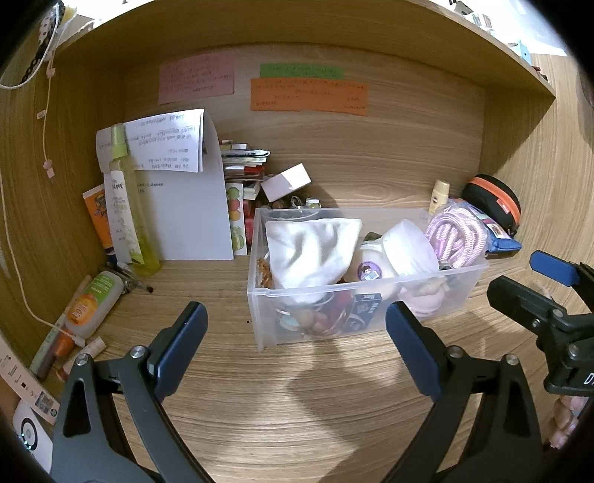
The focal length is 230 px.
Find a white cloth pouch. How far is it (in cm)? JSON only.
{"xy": [308, 249], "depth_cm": 19.7}
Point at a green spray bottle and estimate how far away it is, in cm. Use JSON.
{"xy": [126, 208], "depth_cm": 23.3}
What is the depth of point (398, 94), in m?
0.335
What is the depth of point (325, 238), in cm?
20.5
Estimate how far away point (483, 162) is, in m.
0.384
